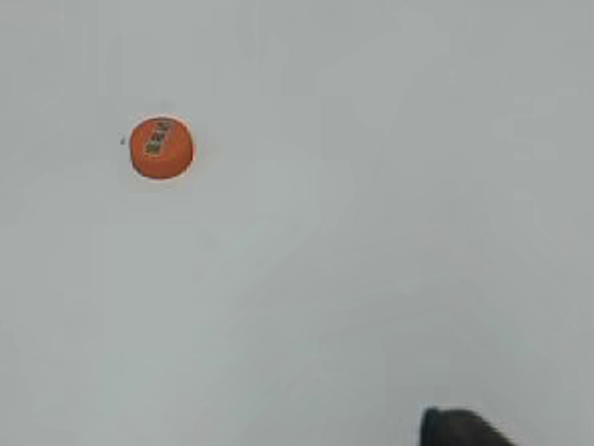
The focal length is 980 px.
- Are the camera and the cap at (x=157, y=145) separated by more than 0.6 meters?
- nope
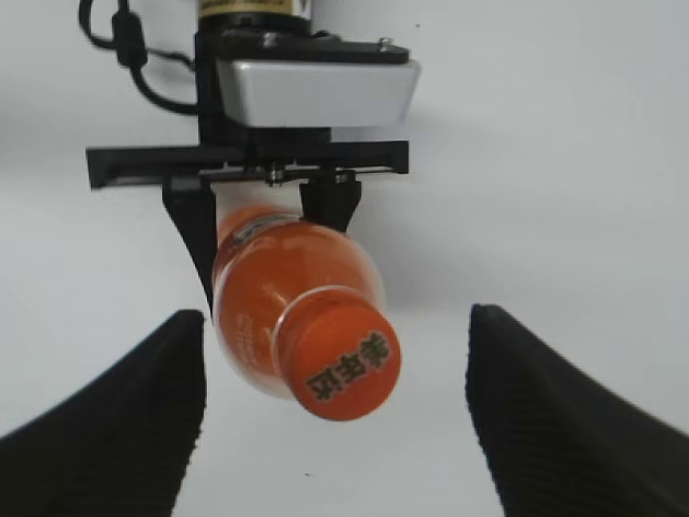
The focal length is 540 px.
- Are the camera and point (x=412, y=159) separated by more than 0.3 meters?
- yep
